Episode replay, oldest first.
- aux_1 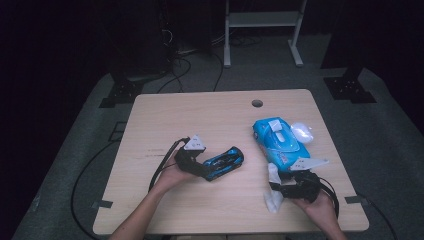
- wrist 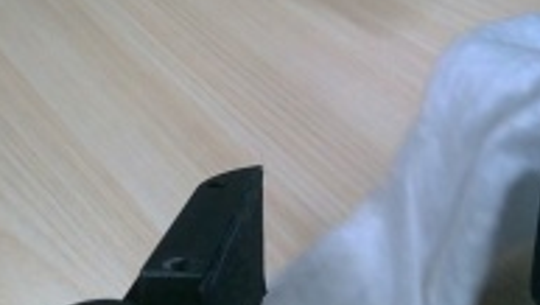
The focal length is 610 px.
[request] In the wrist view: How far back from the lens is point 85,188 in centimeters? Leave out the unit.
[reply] 18.2
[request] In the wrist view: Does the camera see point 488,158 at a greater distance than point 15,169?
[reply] No.
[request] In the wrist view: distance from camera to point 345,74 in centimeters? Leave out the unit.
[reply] 18.2
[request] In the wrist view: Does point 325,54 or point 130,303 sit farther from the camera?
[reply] point 325,54
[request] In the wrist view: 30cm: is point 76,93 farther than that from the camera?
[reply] No.
